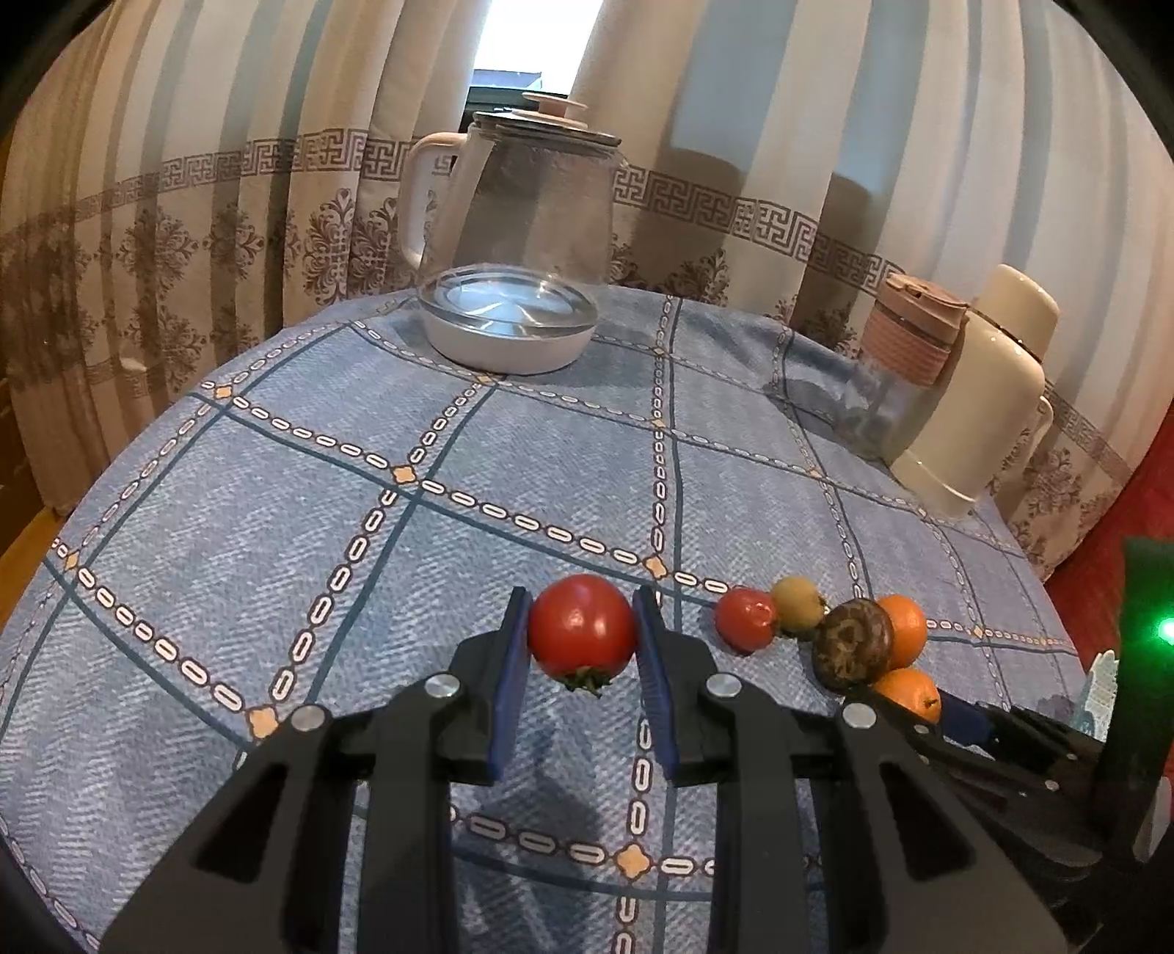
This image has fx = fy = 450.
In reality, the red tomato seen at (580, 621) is 2.9 centimeters wide.
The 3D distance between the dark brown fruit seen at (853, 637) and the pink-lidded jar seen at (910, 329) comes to 27.5 centimeters.
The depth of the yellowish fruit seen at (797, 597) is 18.7 centimeters.
